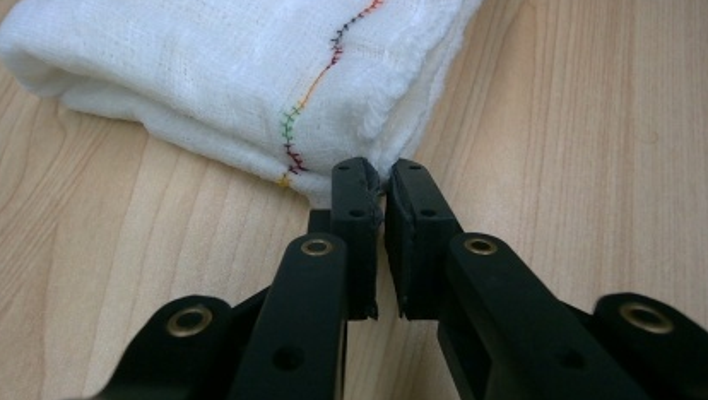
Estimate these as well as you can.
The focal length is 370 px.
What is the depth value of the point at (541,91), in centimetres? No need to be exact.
approximately 13 cm

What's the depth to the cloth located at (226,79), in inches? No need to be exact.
approximately 4 in

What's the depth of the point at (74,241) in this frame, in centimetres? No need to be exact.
approximately 12 cm

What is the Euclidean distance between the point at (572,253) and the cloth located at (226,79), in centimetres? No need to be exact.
approximately 11 cm

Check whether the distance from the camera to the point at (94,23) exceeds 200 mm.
no

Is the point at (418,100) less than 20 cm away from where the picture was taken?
yes

